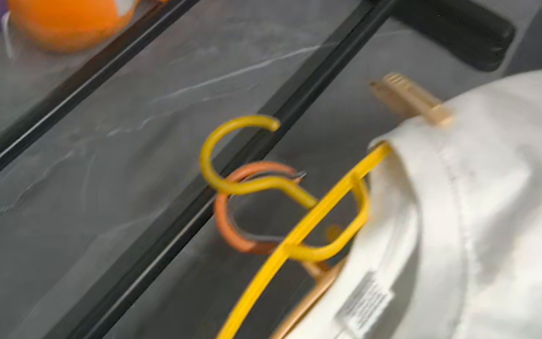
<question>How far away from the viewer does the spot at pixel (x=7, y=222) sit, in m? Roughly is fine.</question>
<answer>0.38 m</answer>
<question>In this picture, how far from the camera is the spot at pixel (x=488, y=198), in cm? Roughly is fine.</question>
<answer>25 cm</answer>
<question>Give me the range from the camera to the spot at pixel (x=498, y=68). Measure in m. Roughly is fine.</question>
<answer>0.47 m</answer>
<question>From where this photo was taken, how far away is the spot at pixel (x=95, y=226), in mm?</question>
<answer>379 mm</answer>
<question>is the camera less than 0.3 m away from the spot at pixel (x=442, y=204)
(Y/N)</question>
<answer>Y</answer>
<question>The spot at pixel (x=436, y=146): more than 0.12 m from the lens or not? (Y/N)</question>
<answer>Y</answer>
